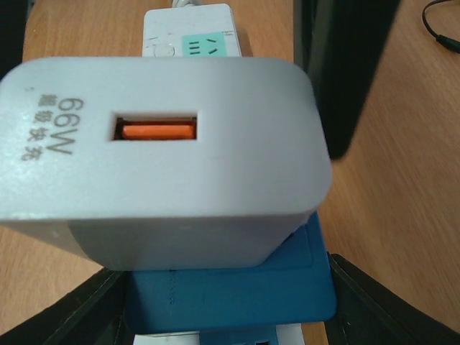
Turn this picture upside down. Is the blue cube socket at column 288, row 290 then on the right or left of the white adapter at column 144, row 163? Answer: Left.
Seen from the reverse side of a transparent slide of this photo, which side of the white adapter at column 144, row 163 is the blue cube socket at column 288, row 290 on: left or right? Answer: Left.
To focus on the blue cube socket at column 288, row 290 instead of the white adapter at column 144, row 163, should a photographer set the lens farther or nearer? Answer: Farther.
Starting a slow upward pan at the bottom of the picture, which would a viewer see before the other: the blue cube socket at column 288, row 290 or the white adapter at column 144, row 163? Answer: The blue cube socket.
